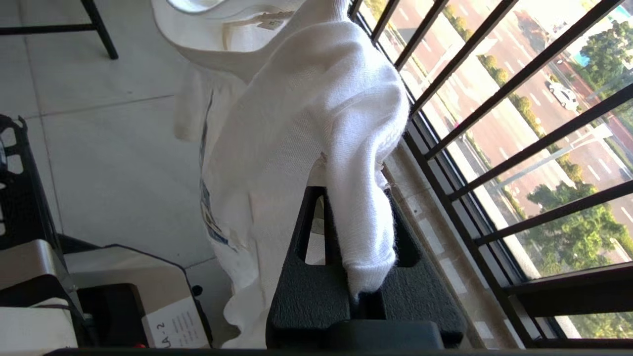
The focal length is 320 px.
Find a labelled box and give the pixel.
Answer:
(173,327)

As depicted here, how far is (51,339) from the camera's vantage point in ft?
1.195

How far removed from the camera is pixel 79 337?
416mm
